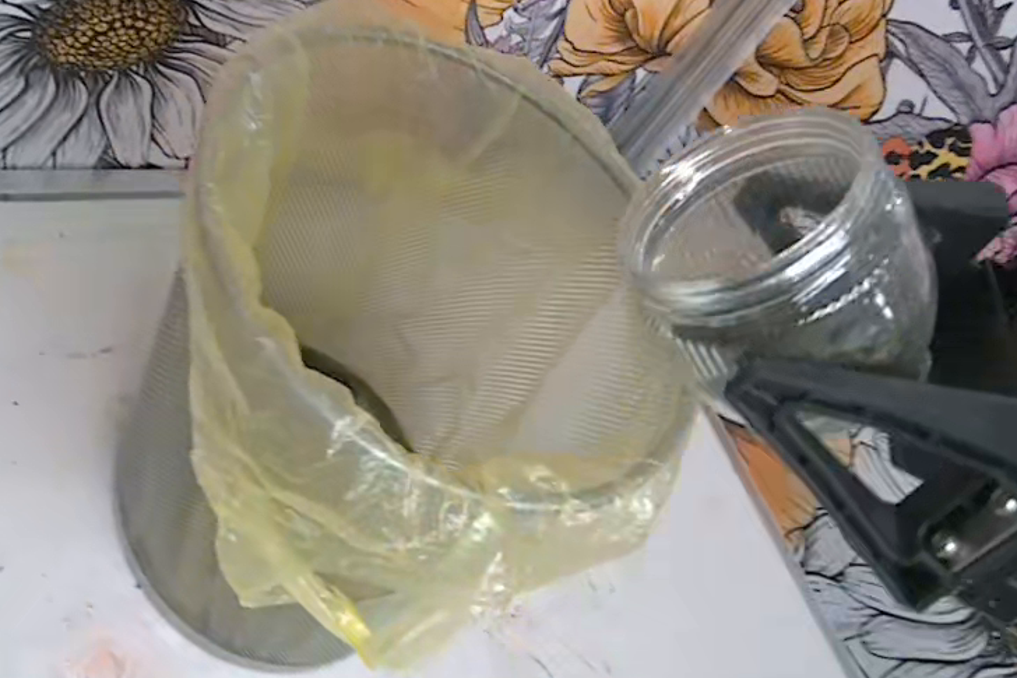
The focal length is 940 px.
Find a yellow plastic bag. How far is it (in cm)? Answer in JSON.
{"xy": [435, 379], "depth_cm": 64.3}
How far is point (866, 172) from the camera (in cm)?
25.7
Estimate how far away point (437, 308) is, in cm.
62.2
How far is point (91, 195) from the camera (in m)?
0.720
